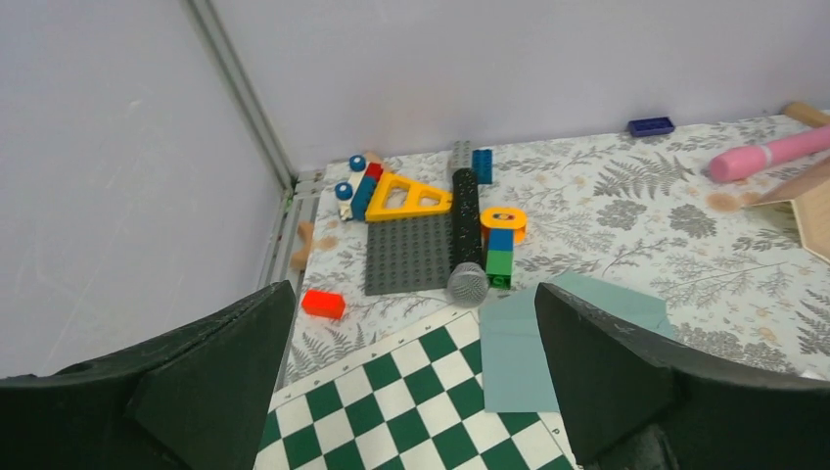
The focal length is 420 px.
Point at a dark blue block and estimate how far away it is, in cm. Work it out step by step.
Location: (655, 126)
Endpoints: (629, 129), (672, 124)
Size in pixels = sqrt((672 - 629)^2 + (129 - 124)^2) = 43 px
True size ≈ 6.8 cm
Depth = focal length * true size / size in pixels = 420 * 6.8 / 43 = 66.4 cm
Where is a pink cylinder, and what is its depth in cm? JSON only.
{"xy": [742, 161], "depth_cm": 58.1}
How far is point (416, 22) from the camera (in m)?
0.58
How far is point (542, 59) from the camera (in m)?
0.62
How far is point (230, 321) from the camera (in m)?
0.10
